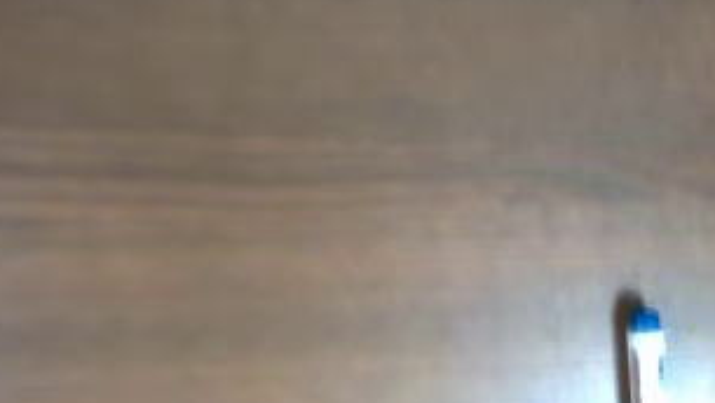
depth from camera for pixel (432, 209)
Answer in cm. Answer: about 32.1 cm
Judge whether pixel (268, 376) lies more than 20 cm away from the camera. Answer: yes
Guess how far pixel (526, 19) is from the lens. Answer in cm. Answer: about 31.8 cm
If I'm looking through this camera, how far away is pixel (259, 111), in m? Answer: about 0.317 m
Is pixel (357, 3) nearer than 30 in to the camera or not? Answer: yes
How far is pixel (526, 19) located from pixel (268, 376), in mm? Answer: about 185 mm
